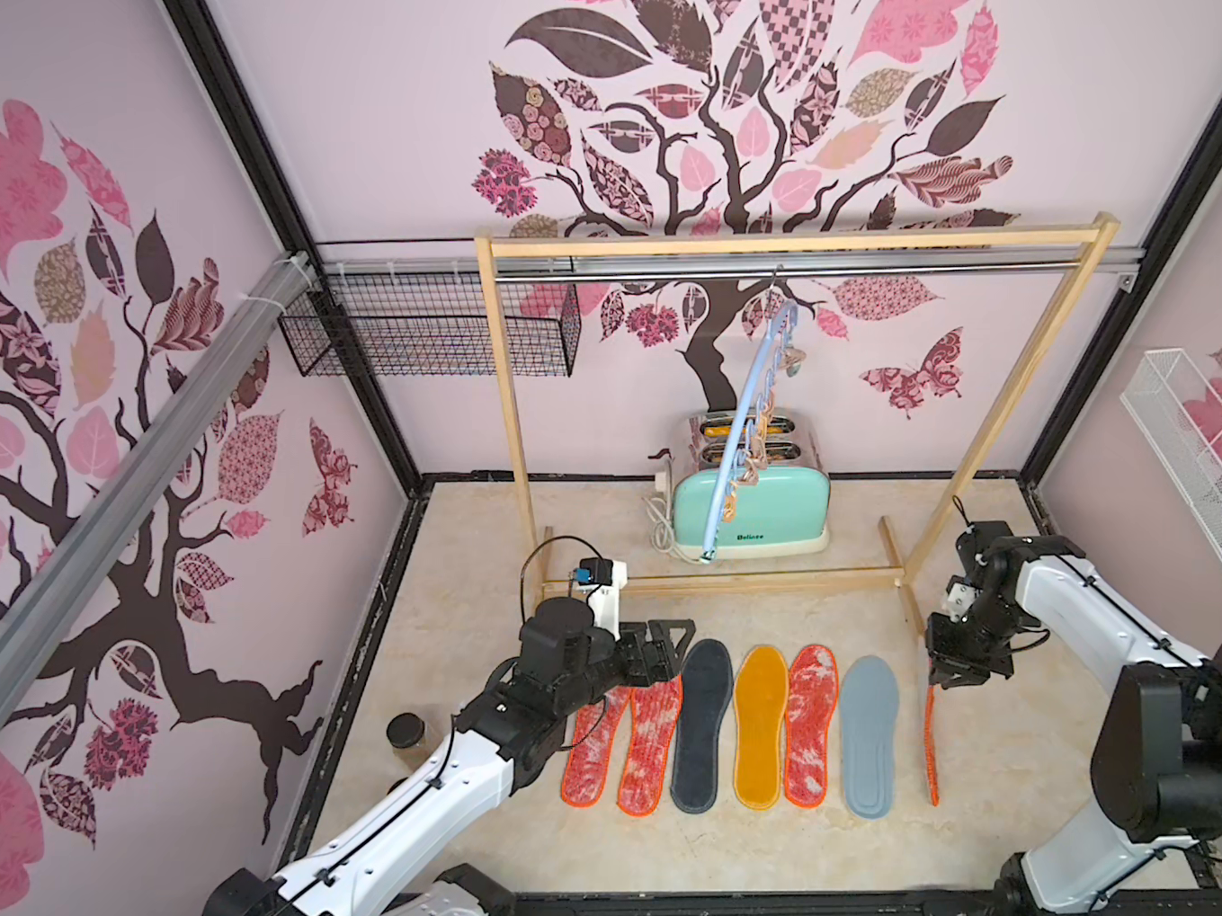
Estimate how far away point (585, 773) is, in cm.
87.9
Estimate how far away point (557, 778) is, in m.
0.879
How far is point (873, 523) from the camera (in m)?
1.171
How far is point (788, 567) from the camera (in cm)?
111.0
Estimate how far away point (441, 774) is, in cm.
52.3
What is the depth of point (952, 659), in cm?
78.4
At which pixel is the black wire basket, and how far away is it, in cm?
(408, 338), 107.6 cm
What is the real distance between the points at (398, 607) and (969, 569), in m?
0.858
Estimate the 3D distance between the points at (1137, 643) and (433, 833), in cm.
56.7
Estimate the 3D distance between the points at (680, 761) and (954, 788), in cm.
36.8
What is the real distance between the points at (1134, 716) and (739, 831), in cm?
51.2
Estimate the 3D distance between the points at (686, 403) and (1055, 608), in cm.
66.1
